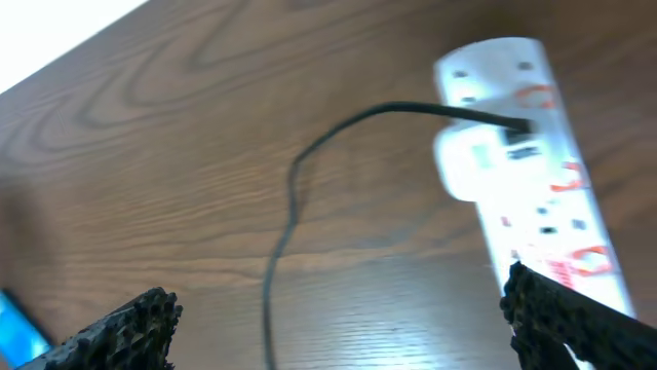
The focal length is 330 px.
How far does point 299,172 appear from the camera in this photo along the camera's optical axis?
312 millimetres

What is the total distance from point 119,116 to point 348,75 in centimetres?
30.1

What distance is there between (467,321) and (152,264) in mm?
335

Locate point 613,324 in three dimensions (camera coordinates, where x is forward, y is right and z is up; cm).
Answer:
(6.2, 5.4, -2.6)

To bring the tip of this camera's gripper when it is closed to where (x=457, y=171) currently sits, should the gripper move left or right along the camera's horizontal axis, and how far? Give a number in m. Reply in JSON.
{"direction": "right", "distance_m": 0.082}

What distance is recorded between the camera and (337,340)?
0.292m

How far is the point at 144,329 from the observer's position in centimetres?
8.1

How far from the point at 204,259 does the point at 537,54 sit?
34.4 cm

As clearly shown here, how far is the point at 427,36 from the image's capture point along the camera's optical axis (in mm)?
271

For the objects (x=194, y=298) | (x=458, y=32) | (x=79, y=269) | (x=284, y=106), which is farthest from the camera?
(x=79, y=269)

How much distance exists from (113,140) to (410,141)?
0.366 meters

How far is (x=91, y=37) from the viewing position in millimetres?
440

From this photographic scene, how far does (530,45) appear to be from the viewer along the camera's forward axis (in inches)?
8.78

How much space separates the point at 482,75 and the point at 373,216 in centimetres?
13.4

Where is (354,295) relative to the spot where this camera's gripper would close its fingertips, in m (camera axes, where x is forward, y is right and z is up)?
(0.193, 0.025, -0.062)

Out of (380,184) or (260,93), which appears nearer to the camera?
(380,184)

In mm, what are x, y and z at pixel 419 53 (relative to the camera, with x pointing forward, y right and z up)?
(273, 77, 107)

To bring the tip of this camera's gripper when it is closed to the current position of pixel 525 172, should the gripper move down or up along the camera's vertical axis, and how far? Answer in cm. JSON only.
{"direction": "up", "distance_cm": 4.1}

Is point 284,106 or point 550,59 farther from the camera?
point 284,106

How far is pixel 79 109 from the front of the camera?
0.445 meters

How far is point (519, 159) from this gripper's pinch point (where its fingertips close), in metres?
0.156

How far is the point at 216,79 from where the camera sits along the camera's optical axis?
35.5 centimetres

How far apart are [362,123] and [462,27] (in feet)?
0.354

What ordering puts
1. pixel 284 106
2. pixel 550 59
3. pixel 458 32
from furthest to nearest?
pixel 284 106, pixel 458 32, pixel 550 59

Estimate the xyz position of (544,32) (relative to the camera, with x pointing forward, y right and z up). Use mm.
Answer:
(240, 159, 110)

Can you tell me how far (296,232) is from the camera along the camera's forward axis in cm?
31.1

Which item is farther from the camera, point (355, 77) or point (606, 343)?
point (355, 77)
